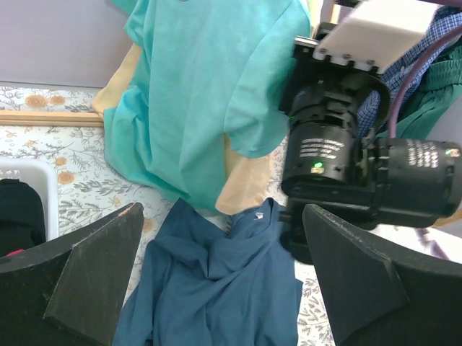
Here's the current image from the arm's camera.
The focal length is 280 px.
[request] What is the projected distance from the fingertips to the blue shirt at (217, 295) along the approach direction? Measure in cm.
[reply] 6.5 cm
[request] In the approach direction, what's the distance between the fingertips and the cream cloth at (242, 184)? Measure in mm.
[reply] 169 mm
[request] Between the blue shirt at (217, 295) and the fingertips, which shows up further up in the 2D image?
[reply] the fingertips
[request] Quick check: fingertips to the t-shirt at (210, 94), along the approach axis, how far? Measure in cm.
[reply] 25.3 cm
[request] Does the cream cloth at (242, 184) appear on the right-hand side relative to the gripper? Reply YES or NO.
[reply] YES
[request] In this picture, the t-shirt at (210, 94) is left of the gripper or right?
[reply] left
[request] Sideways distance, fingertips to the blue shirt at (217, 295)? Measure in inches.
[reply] left: 0.5 in
